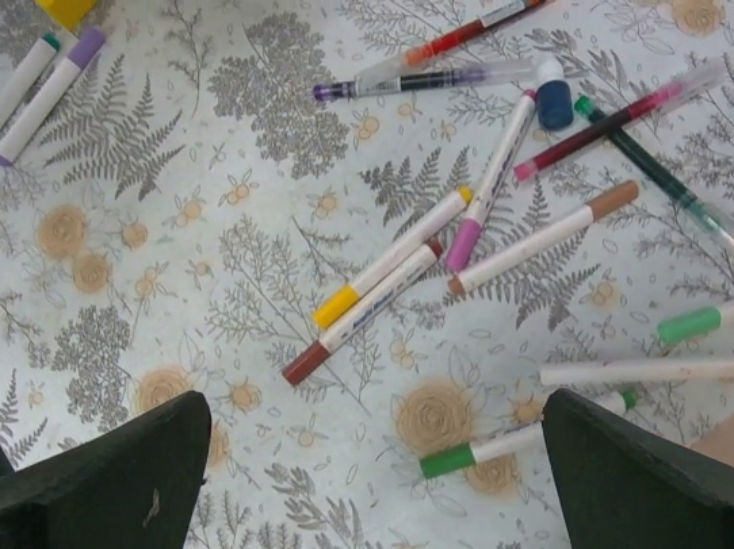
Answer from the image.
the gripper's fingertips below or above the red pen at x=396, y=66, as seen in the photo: below
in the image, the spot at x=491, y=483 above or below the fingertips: below
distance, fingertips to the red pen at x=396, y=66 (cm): 29.1
